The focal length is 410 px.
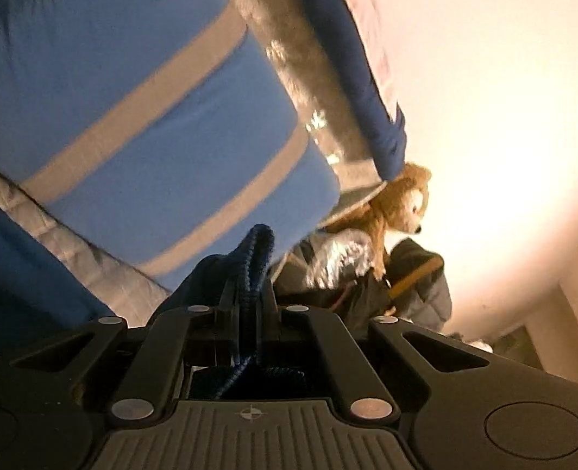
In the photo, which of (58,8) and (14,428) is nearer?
(14,428)

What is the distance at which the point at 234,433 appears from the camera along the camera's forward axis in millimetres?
59

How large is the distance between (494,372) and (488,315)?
3.43 m

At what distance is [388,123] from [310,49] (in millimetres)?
194

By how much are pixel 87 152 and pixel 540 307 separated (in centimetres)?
409.3

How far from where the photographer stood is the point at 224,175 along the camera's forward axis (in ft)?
1.68

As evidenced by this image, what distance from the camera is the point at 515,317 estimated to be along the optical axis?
11.560ft

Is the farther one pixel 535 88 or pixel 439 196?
pixel 439 196

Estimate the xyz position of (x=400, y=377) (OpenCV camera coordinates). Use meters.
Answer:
(0.024, 0.031, 0.081)

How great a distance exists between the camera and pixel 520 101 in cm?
108.3

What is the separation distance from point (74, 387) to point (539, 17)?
122.4 centimetres

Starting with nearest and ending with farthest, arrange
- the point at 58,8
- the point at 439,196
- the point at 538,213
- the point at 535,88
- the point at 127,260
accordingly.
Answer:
the point at 58,8 → the point at 127,260 → the point at 535,88 → the point at 439,196 → the point at 538,213

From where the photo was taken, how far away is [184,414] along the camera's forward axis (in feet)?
0.21

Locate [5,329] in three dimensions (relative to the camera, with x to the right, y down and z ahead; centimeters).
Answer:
(-26.5, 9.7, 30.7)

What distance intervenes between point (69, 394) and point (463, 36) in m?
1.05

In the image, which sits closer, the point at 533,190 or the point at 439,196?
the point at 439,196

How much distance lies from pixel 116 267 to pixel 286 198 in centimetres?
27.0

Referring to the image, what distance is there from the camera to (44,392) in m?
0.06

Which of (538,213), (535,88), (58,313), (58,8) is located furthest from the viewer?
(538,213)

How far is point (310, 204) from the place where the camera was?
0.66m

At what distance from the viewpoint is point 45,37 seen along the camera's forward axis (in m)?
0.29

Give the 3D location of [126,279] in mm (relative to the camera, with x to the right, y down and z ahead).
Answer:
(-224, 64, 529)

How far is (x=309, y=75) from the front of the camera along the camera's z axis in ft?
1.97
